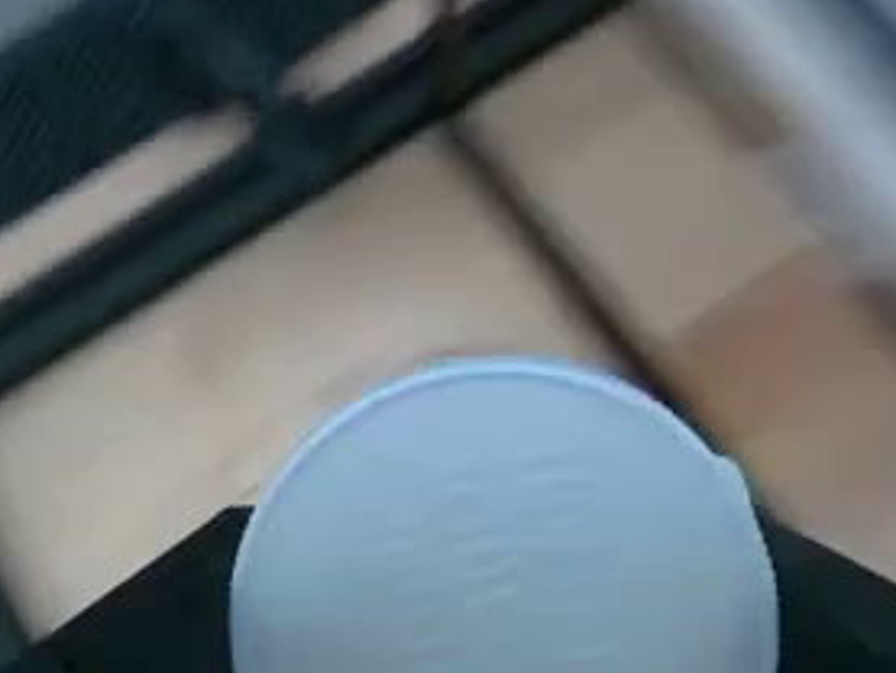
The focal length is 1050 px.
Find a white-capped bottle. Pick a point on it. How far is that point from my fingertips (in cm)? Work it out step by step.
Where the fingertips would meet: pixel (470, 555), depth ≈ 11.0 cm
White-capped bottle: pixel (499, 626), depth ≈ 8.5 cm
Ahead = object depth − fingertip depth = 8.5 − 11.0 = -2.5 cm
Right of the fingertips ≈ 0.0 cm
Down from the fingertips ≈ 0.1 cm
Total distance = √(ahead² + right² + down²) = √((-2.5)² + 0.0² + 0.1²) = 2.5 cm
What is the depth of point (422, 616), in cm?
8.5
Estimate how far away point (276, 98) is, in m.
0.30
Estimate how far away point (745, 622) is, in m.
0.09
